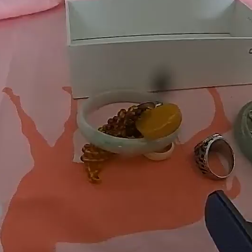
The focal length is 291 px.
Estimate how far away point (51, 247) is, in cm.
13.6
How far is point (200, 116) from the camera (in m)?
0.20
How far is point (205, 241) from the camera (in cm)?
13.4
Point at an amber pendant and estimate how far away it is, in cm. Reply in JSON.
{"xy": [159, 120], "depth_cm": 16.0}
